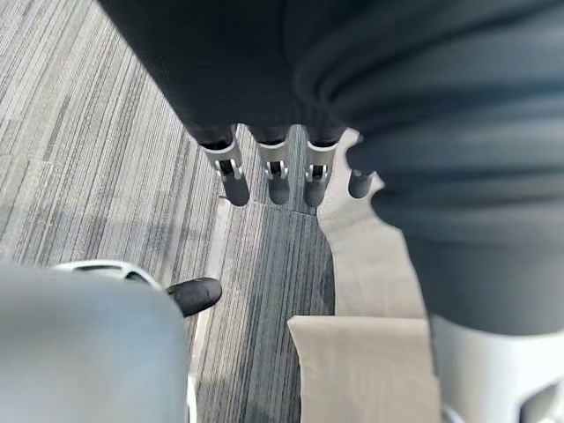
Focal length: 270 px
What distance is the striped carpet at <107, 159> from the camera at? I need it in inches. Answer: 20.4 inches
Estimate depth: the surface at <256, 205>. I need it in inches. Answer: 23.3 inches
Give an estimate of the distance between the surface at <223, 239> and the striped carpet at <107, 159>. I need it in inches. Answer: 10.6 inches
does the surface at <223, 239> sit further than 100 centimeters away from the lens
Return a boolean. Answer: false
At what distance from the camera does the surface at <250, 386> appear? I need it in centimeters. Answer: 52.7 centimeters
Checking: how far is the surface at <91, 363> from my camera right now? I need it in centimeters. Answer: 12.8 centimeters
